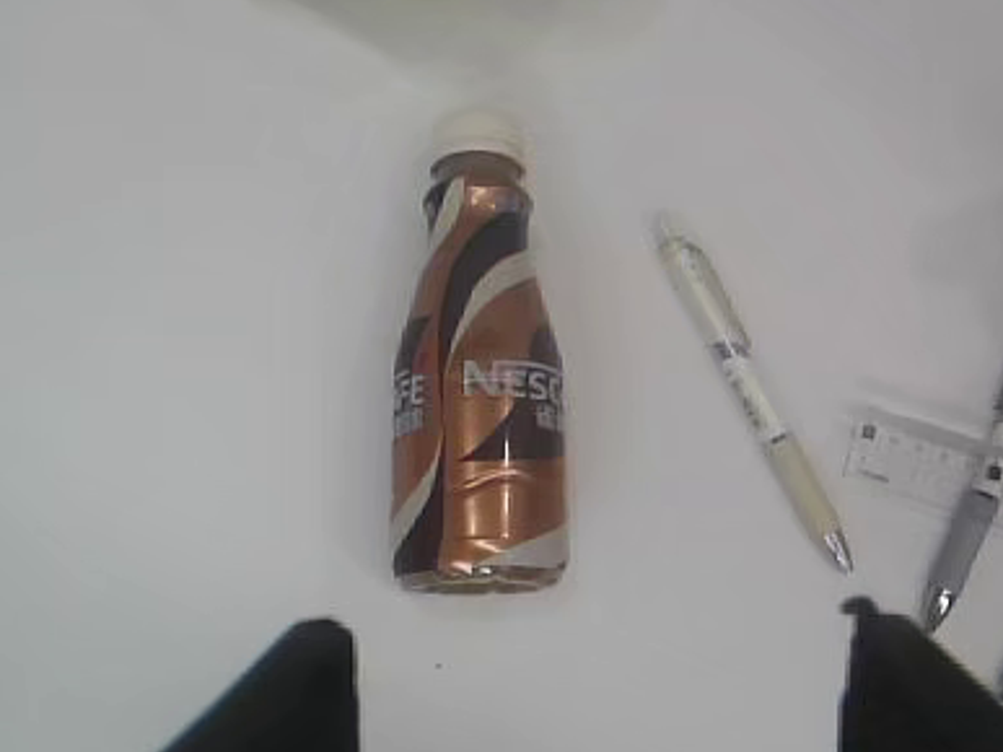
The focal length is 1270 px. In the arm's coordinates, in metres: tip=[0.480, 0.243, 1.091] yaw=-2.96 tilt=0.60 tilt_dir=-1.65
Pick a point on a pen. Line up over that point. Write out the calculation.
Pen: pixel (690, 270)
Where the gripper would land: (422, 664)
Gap right in the image ~ 0.093 m
Gap up in the image ~ 0.142 m
Image right, in the arm's axes = (cos(yaw), sin(yaw)) = (cos(-2.96), sin(-2.96)) = (-0.984, -0.181)
Image up, in the arm's axes = (-sin(yaw), cos(yaw)) = (0.181, -0.984)
Move = gap right * image right + gap up * image up = 0.093 * (-0.984, -0.181) + 0.142 * (0.181, -0.984) = (-0.066, -0.157) m
New position = tip + move = (0.480, 0.243) + (-0.066, -0.157) = (0.414, 0.086) m
Distance to move = sqrt((-0.066)**2 + (-0.157)**2) = 0.170 m
Lined up to begin with (within 0.02 m)? 0.170 >= 0.02, so no
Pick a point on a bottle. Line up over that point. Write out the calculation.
Bottle: pixel (478, 364)
Where the gripper would land: (422, 664)
Gap right in the image ~ 0.011 m
Gap up in the image ~ 0.094 m
Image right, in the arm's axes = (cos(yaw), sin(yaw)) = (cos(-2.96), sin(-2.96)) = (-0.984, -0.181)
Image up, in the arm's axes = (-sin(yaw), cos(yaw)) = (0.181, -0.984)
Move = gap right * image right + gap up * image up = 0.011 * (-0.984, -0.181) + 0.094 * (0.181, -0.984) = (0.006, -0.094) m
New position = tip + move = (0.480, 0.243) + (0.006, -0.094) = (0.486, 0.149) m
Distance to move = sqrt(0.006**2 + (-0.094)**2) = 0.094 m
Lined up to begin with (within 0.02 m)? 0.094 >= 0.02, so no
